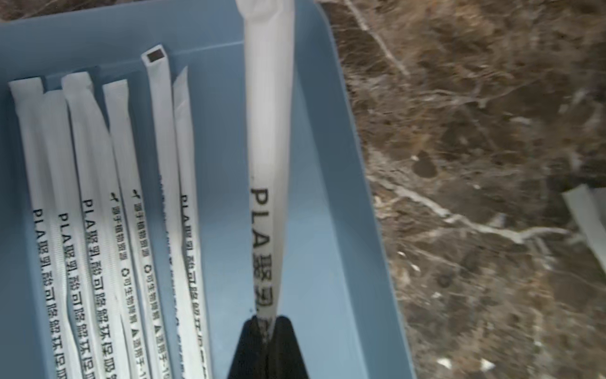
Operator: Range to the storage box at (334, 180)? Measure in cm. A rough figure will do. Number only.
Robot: 19
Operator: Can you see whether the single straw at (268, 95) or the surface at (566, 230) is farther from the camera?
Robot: surface at (566, 230)
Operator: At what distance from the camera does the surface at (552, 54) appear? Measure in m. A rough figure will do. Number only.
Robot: 0.25
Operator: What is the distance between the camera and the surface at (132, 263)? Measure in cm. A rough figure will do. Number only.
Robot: 17
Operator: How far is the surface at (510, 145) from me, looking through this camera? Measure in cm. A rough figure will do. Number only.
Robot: 24
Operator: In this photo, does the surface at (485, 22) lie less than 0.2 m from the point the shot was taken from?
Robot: Nope.
